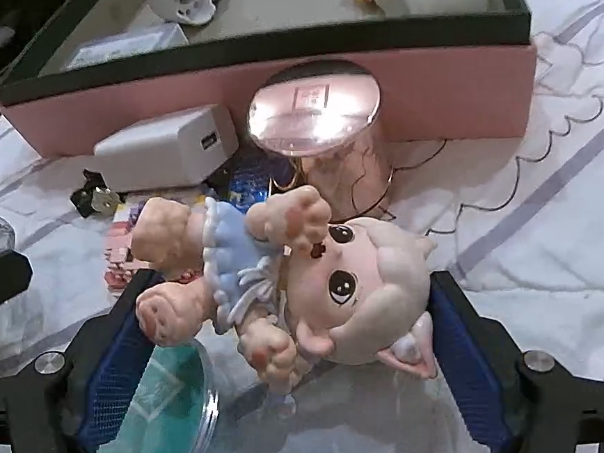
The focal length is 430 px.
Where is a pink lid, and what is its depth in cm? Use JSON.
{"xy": [317, 108], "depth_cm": 13.6}
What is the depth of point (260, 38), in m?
0.15
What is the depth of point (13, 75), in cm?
22.1
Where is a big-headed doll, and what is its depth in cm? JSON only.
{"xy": [300, 289], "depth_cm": 9.4}
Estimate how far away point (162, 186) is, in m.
0.16
